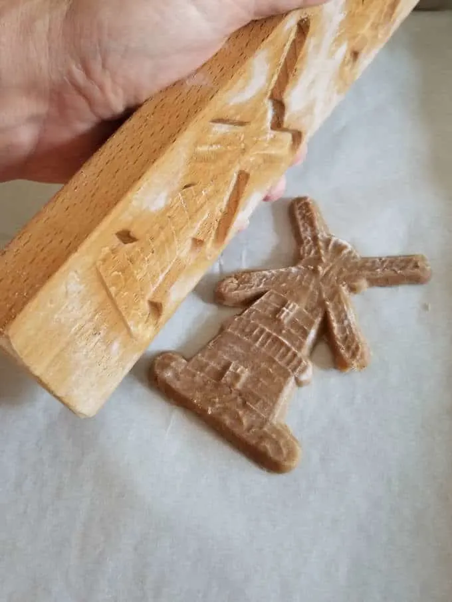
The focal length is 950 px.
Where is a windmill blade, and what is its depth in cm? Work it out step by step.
Location: (345, 332)
Opposite edges: (332, 287), (355, 369)
Apparent span = √((355 − 332)² + (369 − 287)²) = 85 px
Actual span ≈ 3.0 cm
Depth = focal length × actual span ÷ apparent span = 950 × 3.0 ÷ 85 = 33.5 cm
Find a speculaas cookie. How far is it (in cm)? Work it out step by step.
Location: (280, 337)
Opposite edges: (208, 423), (355, 251)
Apparent span = √((355 − 208)² + (423 − 251)²) = 226 px
Actual span ≈ 8.0 cm
Depth = focal length × actual span ÷ apparent span = 950 × 8.0 ÷ 226 = 33.6 cm
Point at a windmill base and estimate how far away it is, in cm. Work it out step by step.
Location: (227, 413)
Opposite edges: (154, 361), (296, 463)
Apparent span = √((296 − 154)² + (463 − 361)²) = 175 px
Actual span ≈ 5.9 cm
Depth = focal length × actual span ÷ apparent span = 950 × 5.9 ÷ 175 = 32.0 cm
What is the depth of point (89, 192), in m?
0.25
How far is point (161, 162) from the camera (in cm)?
25.0
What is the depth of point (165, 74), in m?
0.27
